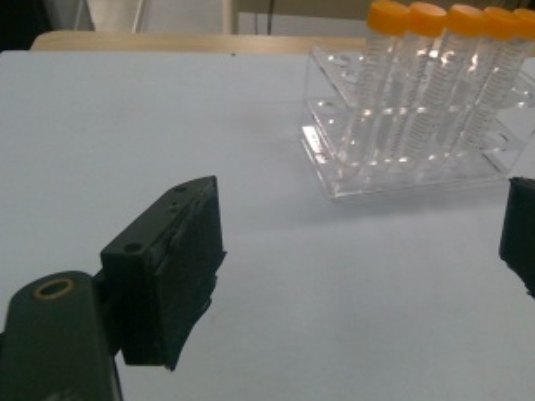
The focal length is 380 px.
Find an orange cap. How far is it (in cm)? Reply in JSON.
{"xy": [388, 13], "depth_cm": 18.6}
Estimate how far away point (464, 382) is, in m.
0.175
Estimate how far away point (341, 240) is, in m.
0.228
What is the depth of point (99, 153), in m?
0.251
